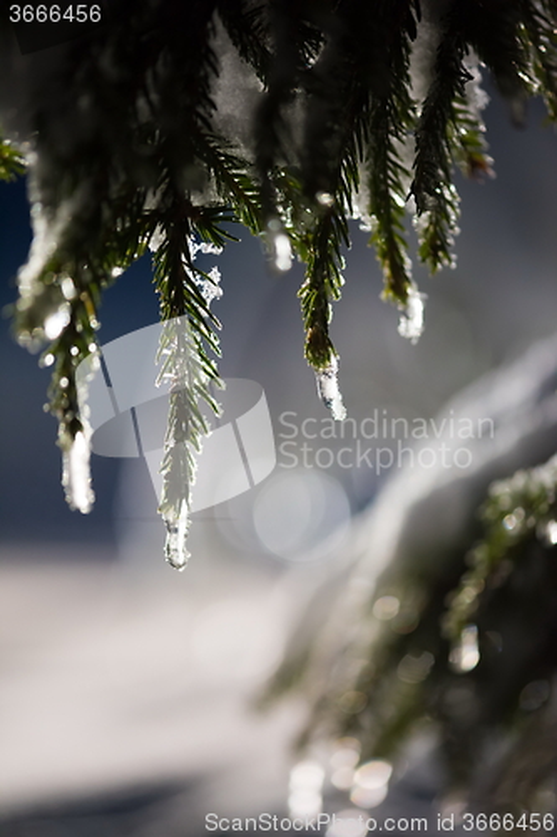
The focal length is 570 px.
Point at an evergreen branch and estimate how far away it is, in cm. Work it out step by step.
Position in the image: (184, 357)
Edge pixels: (181, 568), (188, 203)
Span in the image = sqrt((188 - 181)^2 + (568 - 203)^2) = 365 px
Actual span ≈ 12.8 cm
Distance = focal length * actual span / span in the image = 570 * 12.8 / 365 = 20.0 cm
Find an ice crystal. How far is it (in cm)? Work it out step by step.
Position in the image: (77, 474)
Edge pixels: (79, 431), (82, 513)
Span in the image = sqrt((82 - 79)^2 + (513 - 431)^2) = 82 px
Actual span ≈ 2.5 cm
Distance = focal length * actual span / span in the image = 570 * 2.5 / 82 = 17.4 cm
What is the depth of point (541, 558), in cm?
29.9
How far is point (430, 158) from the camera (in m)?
0.207
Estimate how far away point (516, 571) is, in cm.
29.9
